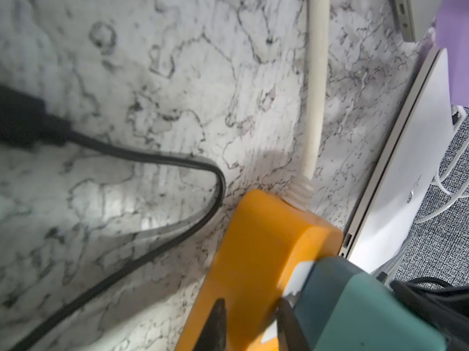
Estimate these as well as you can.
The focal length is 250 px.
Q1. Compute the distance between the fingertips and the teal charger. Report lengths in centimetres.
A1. 4.7 centimeters

